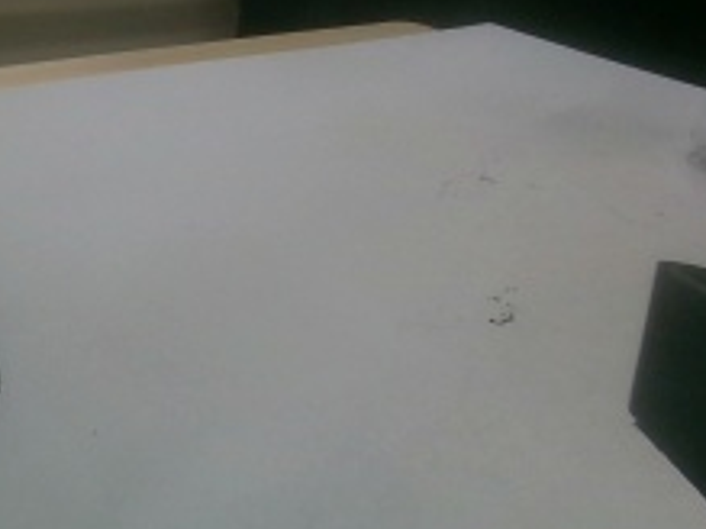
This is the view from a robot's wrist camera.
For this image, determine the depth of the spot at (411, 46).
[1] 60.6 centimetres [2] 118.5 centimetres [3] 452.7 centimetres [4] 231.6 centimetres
[1] 60.6 centimetres
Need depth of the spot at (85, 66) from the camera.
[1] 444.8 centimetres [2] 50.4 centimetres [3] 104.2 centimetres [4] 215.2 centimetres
[2] 50.4 centimetres
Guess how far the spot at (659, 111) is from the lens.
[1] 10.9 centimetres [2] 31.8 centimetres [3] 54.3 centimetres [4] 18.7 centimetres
[3] 54.3 centimetres
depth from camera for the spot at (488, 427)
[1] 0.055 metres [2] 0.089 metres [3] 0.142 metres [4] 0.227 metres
[4] 0.227 metres
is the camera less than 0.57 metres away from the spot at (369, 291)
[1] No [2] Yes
[2] Yes
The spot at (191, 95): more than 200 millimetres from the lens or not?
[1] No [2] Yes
[2] Yes
